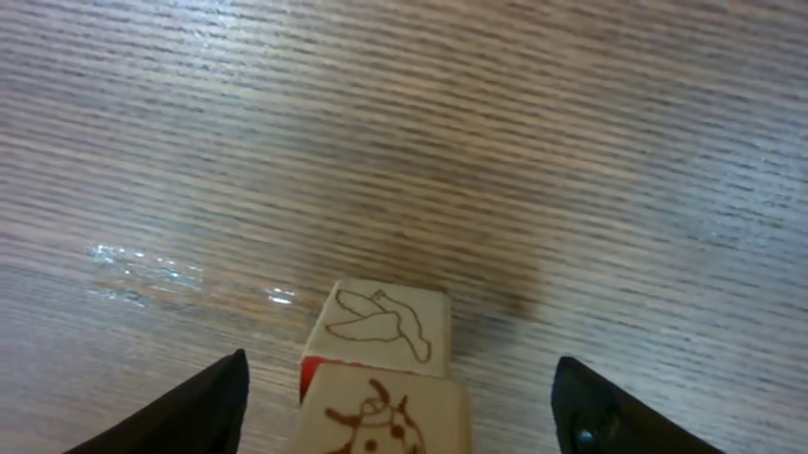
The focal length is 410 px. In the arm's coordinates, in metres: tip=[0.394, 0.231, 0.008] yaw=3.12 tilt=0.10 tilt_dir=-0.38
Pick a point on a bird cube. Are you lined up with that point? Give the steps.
Bird cube: pixel (383, 325)
Going straight down, the gripper lands at: (406, 328)
Gap right in the image ~ -0.003 m
Gap up in the image ~ 0.015 m
Image right, in the arm's axes = (cos(yaw), sin(yaw)) = (cos(3.12), sin(3.12)) = (-1.000, 0.022)
Image up, in the arm's axes = (-sin(yaw), cos(yaw)) = (-0.022, -1.000)
Move = gap right * image right + gap up * image up = -0.003 * (-1.000, 0.022) + 0.015 * (-0.022, -1.000) = (0.003, -0.015) m
Goal = tip + move = (0.394, 0.231) + (0.003, -0.015) = (0.397, 0.216) m
Length of the move = sqrt(0.003**2 + (-0.015)**2) = 0.015 m
Lined up (within 0.02 m)? 0.015 < 0.02, so yes
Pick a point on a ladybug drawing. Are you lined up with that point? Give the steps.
Ladybug drawing: pixel (385, 433)
Going straight down, the gripper lands at: (406, 328)
Gap right in the image ~ 0.001 m
Gap up in the image ~ 0.013 m, ignoring height (the point only appears below the landing spot because of the viewpoint)
Image right, in the arm's axes = (cos(yaw), sin(yaw)) = (cos(3.12), sin(3.12)) = (-1.000, 0.022)
Image up, in the arm's axes = (-sin(yaw), cos(yaw)) = (-0.022, -1.000)
Move = gap right * image right + gap up * image up = 0.001 * (-1.000, 0.022) + 0.013 * (-0.022, -1.000) = (-0.001, -0.013) m
Goal = tip + move = (0.394, 0.231) + (-0.001, -0.013) = (0.393, 0.218) m
Length of the move = sqrt((-0.001)**2 + (-0.013)**2) = 0.013 m
Lined up (within 0.02 m)? 0.013 < 0.02, so yes
